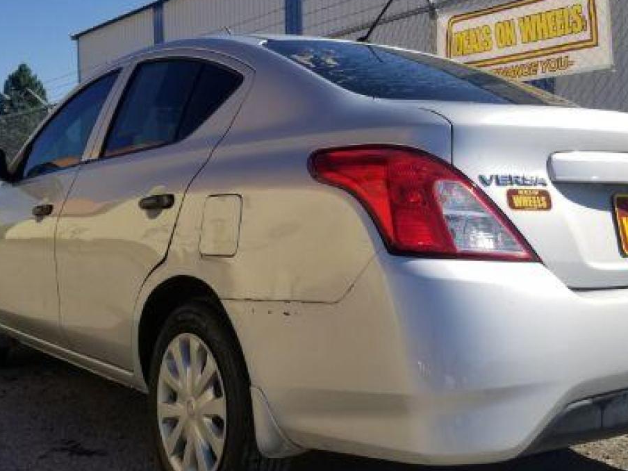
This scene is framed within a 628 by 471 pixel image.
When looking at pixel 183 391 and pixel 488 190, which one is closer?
pixel 488 190

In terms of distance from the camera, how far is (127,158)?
139 inches

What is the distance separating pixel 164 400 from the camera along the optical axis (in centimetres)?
315

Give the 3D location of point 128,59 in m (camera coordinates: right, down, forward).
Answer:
(-0.82, -0.79, 3.88)

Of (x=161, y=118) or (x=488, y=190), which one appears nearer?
(x=488, y=190)

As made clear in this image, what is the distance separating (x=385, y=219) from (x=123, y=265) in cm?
139

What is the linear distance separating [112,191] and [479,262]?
178 centimetres

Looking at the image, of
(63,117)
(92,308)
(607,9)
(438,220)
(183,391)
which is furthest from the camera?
(607,9)

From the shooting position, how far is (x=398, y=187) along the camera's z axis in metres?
2.32

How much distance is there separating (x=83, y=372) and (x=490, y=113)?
3.41 m

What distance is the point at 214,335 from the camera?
9.27 feet

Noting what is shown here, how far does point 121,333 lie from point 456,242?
1.62 meters

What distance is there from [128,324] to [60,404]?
4.45 feet

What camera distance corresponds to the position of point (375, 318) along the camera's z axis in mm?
2286

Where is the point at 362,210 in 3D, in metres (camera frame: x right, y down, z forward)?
(0.13, -0.07, 2.36)

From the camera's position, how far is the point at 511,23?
700cm

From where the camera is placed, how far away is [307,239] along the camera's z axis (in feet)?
8.17

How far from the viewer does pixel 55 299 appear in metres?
3.92

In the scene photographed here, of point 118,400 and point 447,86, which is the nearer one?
point 447,86

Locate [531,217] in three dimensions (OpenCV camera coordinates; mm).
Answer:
(600, -51, 2351)

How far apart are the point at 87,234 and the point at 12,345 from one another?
1.68 meters

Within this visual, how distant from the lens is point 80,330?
12.2 ft

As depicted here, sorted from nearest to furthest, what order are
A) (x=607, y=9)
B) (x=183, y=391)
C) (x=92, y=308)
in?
(x=183, y=391) < (x=92, y=308) < (x=607, y=9)
